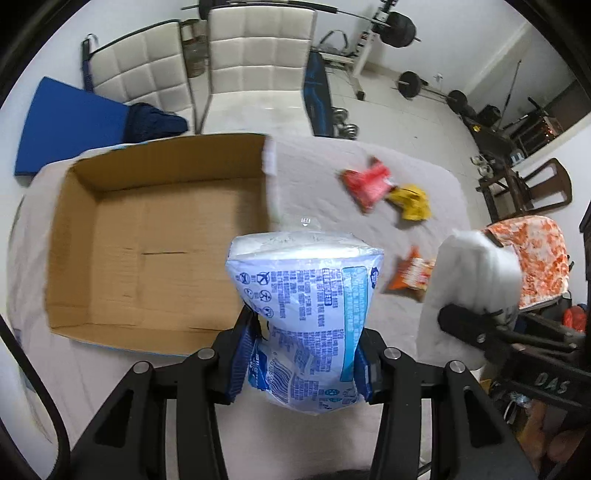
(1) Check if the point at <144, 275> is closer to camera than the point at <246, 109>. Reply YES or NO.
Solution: YES
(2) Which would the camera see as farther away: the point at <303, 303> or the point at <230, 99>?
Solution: The point at <230, 99> is further.
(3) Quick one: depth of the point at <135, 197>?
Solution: About 30.8 cm from the camera.
